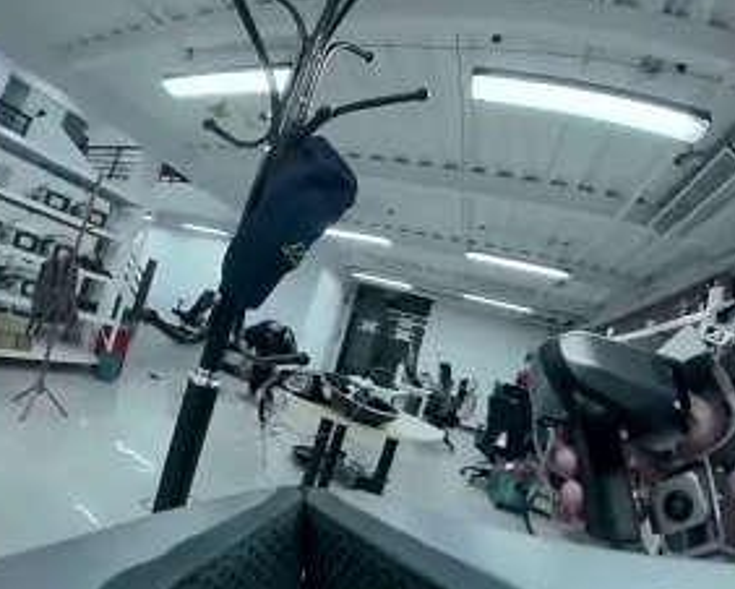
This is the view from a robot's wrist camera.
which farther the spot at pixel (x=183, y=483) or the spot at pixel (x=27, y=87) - The spot at pixel (x=27, y=87)
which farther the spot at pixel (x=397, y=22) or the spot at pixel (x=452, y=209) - The spot at pixel (x=452, y=209)
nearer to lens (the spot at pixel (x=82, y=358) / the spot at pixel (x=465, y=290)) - The spot at pixel (x=82, y=358)
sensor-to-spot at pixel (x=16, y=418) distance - 1.74 m
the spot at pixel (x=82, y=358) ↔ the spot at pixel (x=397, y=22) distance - 3.63 m
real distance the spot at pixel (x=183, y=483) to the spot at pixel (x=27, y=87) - 9.38 m
